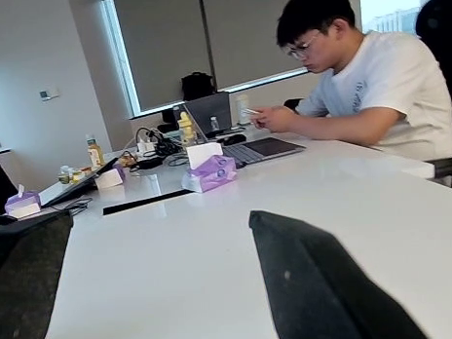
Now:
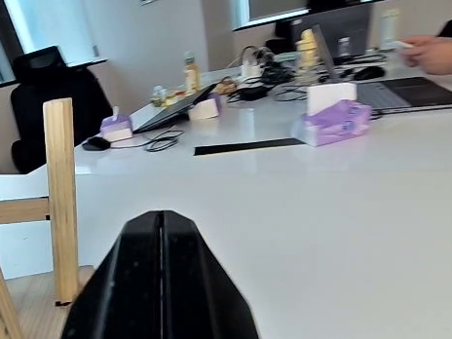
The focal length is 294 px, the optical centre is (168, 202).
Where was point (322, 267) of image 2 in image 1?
[214, 273]
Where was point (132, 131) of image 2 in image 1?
[41, 206]
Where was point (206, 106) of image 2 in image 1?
[110, 175]
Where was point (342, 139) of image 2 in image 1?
[220, 185]
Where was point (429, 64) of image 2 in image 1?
[271, 125]
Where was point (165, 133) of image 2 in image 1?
[74, 203]
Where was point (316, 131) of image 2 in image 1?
[199, 181]
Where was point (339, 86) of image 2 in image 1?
[209, 145]
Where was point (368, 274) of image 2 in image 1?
[246, 269]
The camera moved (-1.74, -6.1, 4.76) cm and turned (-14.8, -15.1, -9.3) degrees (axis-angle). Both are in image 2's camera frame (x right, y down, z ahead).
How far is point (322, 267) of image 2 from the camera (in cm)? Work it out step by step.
Same point in image 1: (214, 273)
Lens distortion: small
Corrected for the turn = (214, 273) rotated by (14.8, 15.1, 9.3) degrees = (289, 211)
Parallax in y = 211 − 267 = -56 px
Pixels from centre = 211 − 202 = 9 px
Depth = (focal length × move down − pixels from centre × move ahead) ÷ parallax = (294 × (-6.1) − 9 × 4.76) ÷ (-56) = (-1793.4 − 42.84) ÷ (-56) = -1836.24 ÷ (-56) = 32.8 cm
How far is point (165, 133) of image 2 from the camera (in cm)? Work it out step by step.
Same point in image 1: (74, 203)
Lens distortion: small
Corrected for the turn = (74, 203) rotated by (14.8, 15.1, 9.3) degrees = (160, 118)
Parallax in y = 118 − 133 = -15 px
Pixels from centre = 118 − 202 = -84 px
Depth = (focal length × move down − pixels from centre × move ahead) ÷ parallax = (294 × (-6.1) − (-84) × 4.76) ÷ (-15) = (-1793.4 − (-399.84)) ÷ (-15) = -1393.56 ÷ (-15) = 92.9 cm
